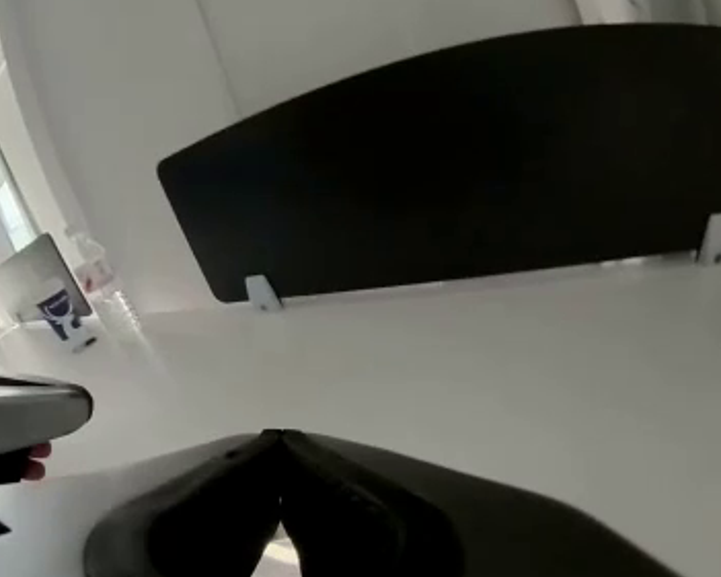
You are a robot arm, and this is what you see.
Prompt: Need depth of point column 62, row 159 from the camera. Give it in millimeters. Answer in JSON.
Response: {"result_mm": 491}

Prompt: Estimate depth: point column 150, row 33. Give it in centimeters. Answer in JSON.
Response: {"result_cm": 37.8}

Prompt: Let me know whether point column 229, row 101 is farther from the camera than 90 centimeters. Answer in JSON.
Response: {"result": false}

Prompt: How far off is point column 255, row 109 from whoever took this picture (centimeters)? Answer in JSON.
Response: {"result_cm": 43.5}

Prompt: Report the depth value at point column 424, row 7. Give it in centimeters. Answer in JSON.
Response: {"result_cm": 34.9}

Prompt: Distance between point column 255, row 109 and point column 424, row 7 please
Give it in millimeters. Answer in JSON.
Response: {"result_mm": 296}

